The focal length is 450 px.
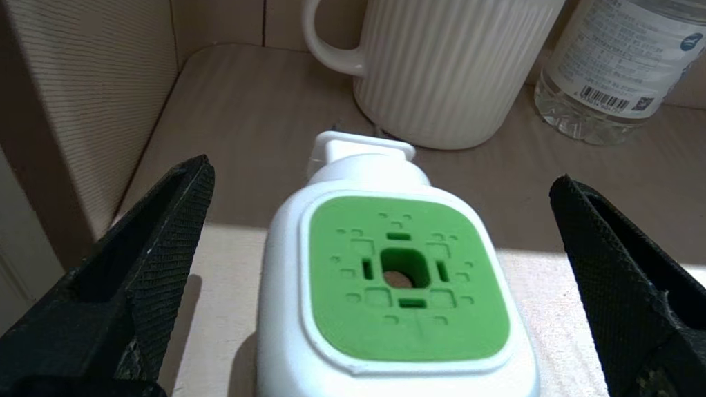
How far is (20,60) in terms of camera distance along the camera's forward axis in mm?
105

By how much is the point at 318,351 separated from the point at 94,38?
0.128 meters

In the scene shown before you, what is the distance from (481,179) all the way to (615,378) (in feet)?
0.468

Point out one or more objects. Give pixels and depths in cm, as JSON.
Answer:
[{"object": "mug", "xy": [455, 49], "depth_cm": 19.7}]

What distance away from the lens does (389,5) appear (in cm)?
20.1

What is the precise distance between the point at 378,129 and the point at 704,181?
0.629 feet

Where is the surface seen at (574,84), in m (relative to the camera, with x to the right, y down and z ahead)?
(0.124, -0.064, 0.249)

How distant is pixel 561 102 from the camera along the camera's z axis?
25.8 cm

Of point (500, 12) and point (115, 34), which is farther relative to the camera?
point (500, 12)

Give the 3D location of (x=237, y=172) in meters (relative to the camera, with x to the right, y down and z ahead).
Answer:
(-0.051, -0.012, 0.194)

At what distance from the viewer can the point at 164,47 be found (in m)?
0.217

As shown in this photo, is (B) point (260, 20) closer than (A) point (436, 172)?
No

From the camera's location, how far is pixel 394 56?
0.691ft

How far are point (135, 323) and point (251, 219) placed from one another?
0.103m

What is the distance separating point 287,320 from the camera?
7.1 cm

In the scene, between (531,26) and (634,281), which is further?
(531,26)

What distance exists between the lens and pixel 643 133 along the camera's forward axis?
28.5cm

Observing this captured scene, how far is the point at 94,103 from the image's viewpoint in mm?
142
